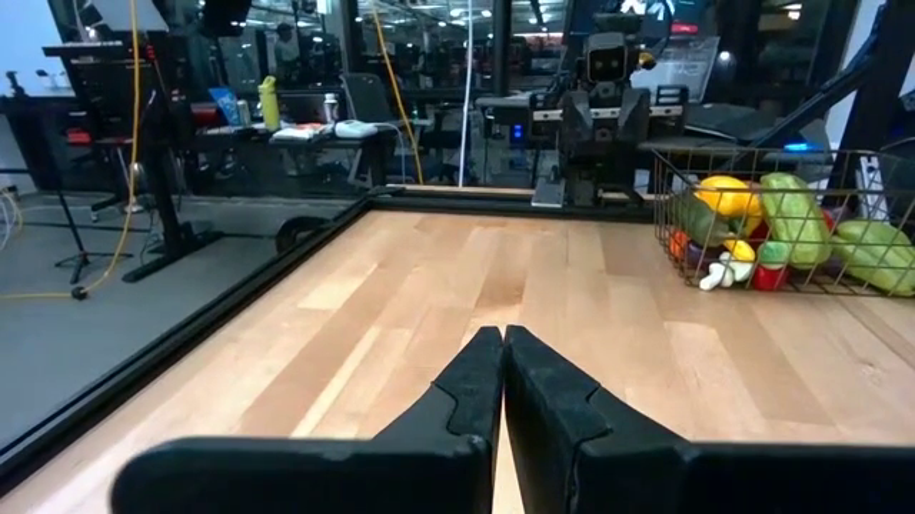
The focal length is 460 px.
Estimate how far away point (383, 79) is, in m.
3.36
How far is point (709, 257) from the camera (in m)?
0.52
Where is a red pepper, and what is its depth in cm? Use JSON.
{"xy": [769, 279], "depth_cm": 50.3}
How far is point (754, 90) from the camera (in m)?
3.20
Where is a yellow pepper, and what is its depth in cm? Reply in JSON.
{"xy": [748, 207], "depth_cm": 51.9}
